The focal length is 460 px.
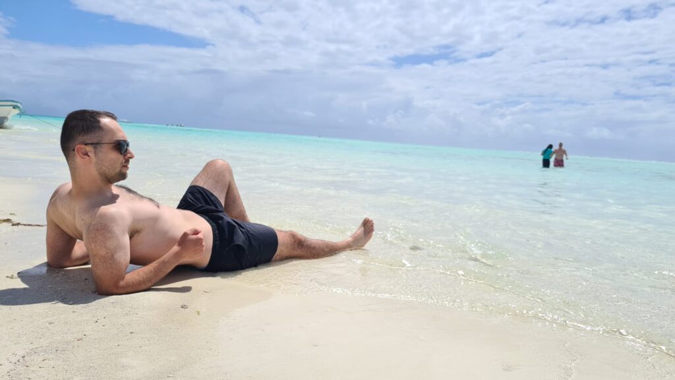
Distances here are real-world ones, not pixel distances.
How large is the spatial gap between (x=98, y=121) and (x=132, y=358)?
133cm

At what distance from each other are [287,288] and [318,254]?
0.87m

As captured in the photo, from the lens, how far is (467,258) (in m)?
4.12

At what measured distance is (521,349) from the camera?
232 cm

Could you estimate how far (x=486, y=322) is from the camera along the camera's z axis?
268 centimetres

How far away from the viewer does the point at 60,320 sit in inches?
87.5

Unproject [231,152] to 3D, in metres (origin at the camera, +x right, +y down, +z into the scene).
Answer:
(-4.52, -1.62, 19.69)

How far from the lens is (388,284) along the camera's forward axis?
329 cm

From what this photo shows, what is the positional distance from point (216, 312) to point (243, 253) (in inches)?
32.6

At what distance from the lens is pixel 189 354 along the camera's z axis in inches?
77.4

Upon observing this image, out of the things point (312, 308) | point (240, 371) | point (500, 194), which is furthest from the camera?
point (500, 194)

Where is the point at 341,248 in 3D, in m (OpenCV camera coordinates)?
(0.03, 0.52, 4.09)

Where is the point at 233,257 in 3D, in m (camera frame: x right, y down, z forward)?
(-0.73, 0.47, 3.24)

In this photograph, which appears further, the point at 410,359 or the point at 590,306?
the point at 590,306

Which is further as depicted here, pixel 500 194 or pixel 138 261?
pixel 500 194

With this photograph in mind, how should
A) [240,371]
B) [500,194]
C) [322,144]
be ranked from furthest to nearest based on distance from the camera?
[322,144] > [500,194] > [240,371]

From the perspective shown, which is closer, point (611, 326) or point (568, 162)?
point (611, 326)

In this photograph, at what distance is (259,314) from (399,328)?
30.0 inches

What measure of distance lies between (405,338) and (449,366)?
311 millimetres

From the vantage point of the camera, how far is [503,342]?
2.39 m

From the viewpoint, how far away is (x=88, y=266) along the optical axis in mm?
3133

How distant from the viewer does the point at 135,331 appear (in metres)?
2.16

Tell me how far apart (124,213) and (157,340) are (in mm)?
803
